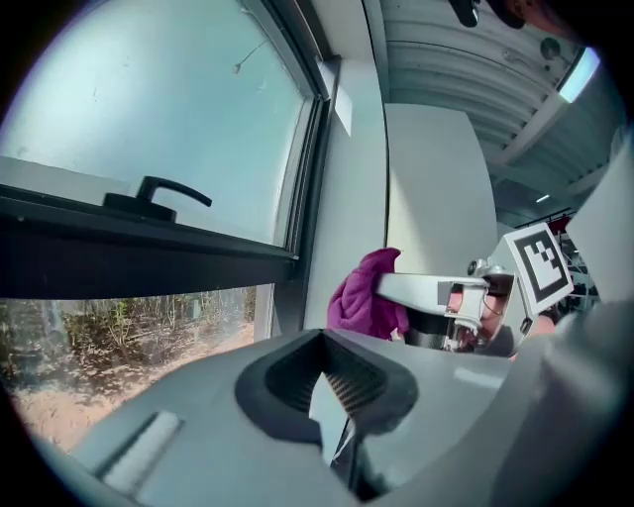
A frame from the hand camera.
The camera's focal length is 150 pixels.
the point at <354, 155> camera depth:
53 centimeters
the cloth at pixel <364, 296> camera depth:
13 centimeters
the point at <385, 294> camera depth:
13 centimeters
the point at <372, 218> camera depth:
48 centimeters
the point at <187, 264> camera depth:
23 centimeters
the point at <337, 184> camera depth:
54 centimeters
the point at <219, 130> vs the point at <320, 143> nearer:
the point at <219, 130>
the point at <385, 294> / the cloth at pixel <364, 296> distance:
2 centimeters
